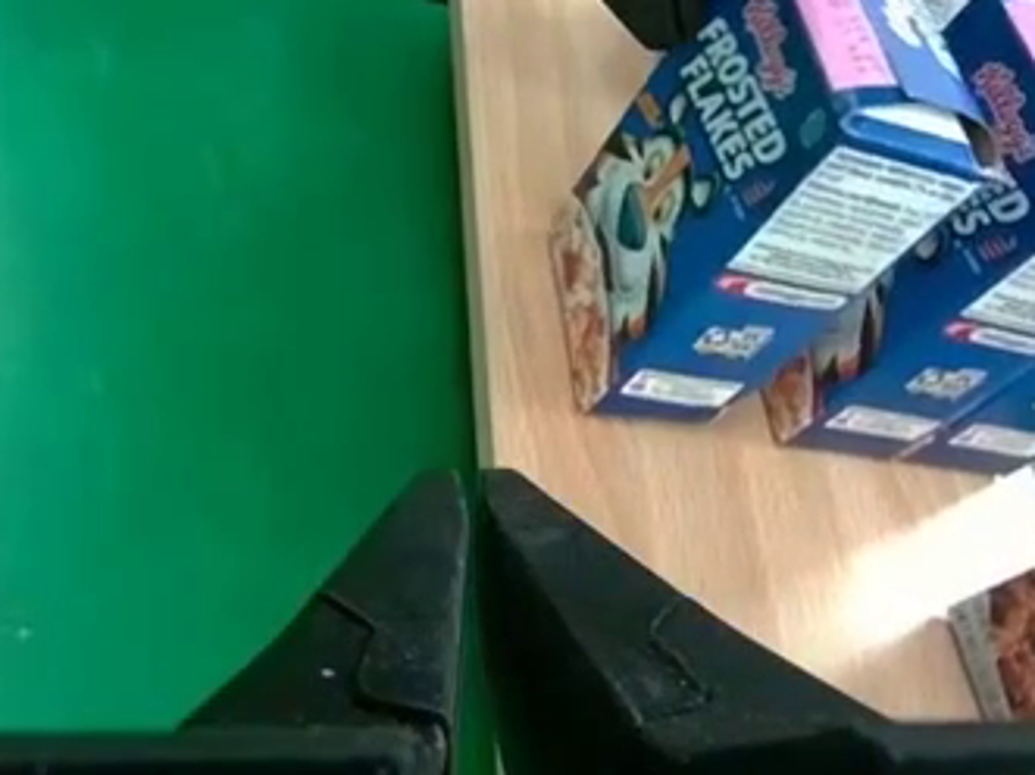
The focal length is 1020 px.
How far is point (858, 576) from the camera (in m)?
0.292
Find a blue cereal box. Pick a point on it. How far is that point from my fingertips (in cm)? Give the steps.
Where the fingertips would meet: pixel (487, 526), depth: about 10.9 cm
Blue cereal box: pixel (783, 167), depth: about 21.7 cm
Ahead = object depth - fingertip depth = 21.7 - 10.9 = 10.8 cm
Right of the fingertips: about 7.4 cm
Down from the fingertips: about -5.8 cm
Distance = sqrt(ahead^2 + right^2 + down^2) = sqrt(10.8^2 + 7.4^2 + (-5.8)^2) = 14.3 cm
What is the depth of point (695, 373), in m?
0.274
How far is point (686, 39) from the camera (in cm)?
25.4
